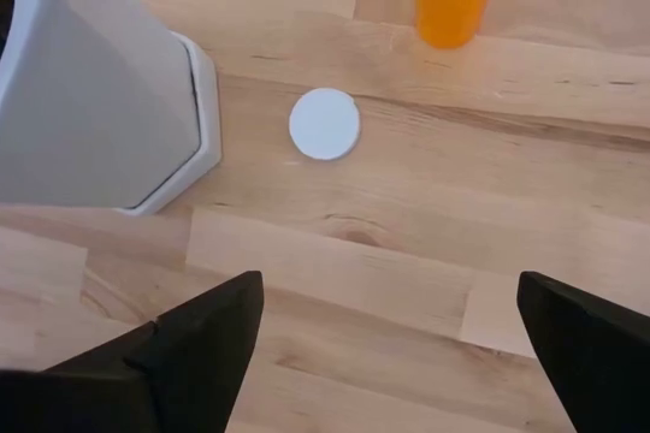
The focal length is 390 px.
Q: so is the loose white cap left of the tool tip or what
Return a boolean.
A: true
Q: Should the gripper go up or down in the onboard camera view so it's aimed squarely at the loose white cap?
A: up
